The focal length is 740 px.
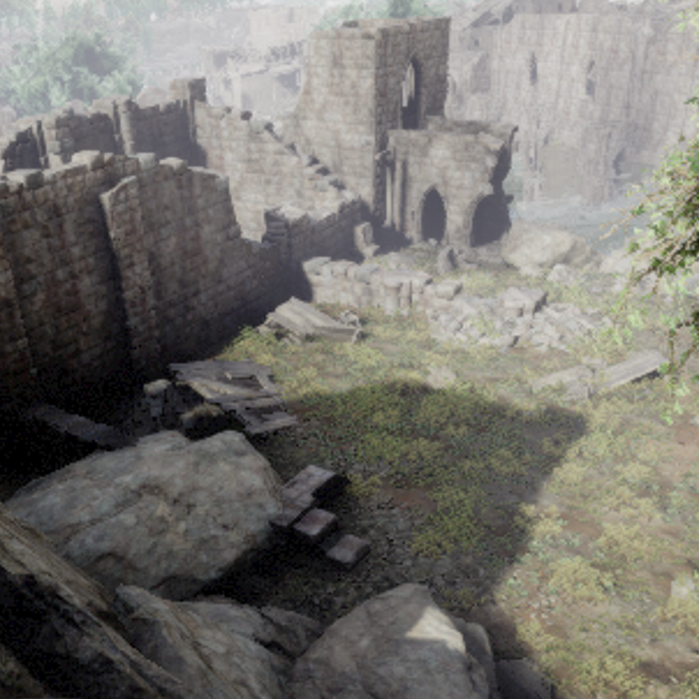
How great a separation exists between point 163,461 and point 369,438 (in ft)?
19.9

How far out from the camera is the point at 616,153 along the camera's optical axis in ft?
204

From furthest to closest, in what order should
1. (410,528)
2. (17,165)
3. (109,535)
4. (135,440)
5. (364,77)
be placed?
(364,77) > (17,165) > (135,440) > (410,528) > (109,535)

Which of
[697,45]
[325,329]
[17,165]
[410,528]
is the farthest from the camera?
[697,45]

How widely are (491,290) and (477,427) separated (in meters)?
11.5

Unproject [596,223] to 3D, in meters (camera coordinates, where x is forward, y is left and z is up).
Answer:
(52.69, -15.64, 7.90)

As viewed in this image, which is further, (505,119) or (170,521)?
(505,119)

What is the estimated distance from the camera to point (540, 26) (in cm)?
7125

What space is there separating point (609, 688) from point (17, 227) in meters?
17.7

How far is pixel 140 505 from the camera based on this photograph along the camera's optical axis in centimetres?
1537

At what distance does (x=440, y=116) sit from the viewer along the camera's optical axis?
41095 millimetres

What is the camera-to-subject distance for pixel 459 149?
121 ft

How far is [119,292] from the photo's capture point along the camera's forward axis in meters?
23.2

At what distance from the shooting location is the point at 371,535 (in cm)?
1649

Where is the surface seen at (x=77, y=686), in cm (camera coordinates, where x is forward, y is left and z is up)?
(682, 273, -339)

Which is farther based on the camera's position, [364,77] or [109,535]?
[364,77]

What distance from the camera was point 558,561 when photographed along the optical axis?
49.5 feet

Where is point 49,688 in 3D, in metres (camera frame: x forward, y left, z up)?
(6.42, 2.85, -3.23)

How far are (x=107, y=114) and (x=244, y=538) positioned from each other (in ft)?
81.2

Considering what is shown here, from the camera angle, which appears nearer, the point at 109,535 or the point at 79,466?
the point at 109,535

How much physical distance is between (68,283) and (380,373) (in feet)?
33.4

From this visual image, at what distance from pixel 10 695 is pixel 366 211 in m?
35.7

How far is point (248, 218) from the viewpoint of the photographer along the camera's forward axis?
38223 mm
